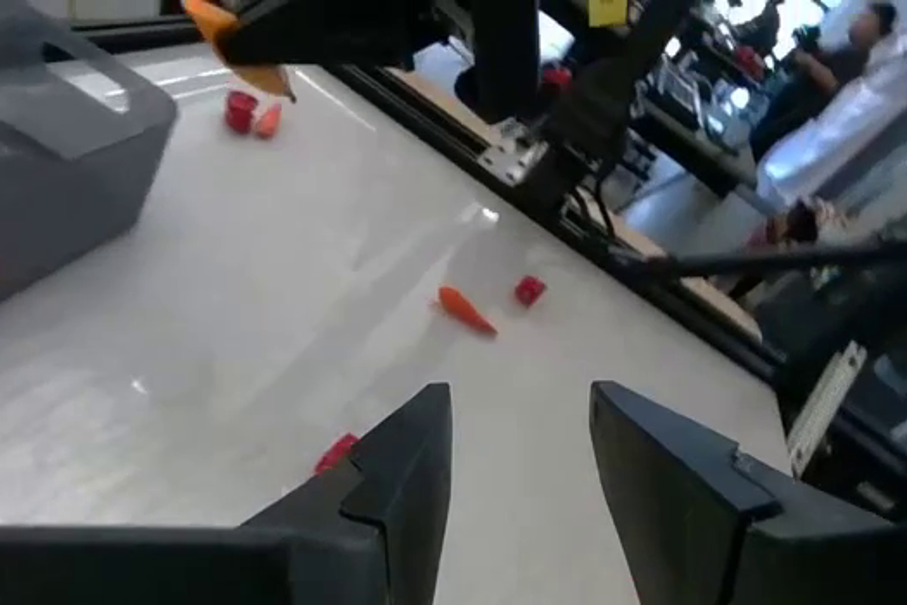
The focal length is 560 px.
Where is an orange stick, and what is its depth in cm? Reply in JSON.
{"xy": [455, 303], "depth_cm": 45.0}
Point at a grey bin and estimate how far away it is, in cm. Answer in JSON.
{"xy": [25, 175], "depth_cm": 23.8}
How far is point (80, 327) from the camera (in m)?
0.290
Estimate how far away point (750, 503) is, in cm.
6.0
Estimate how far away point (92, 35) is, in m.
0.438
